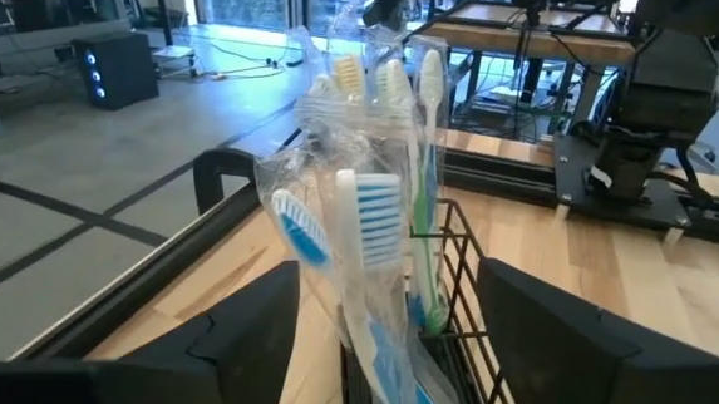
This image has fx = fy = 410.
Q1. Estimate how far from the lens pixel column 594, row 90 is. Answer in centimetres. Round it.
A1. 149

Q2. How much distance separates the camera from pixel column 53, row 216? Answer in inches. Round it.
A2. 73

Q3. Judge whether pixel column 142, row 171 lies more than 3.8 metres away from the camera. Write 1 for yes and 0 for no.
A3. 0

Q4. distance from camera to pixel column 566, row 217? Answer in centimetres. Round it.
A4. 44

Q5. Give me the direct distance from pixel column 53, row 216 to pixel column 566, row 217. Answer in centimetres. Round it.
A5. 216

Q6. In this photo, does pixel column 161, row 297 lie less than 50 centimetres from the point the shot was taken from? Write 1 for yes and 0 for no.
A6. 1

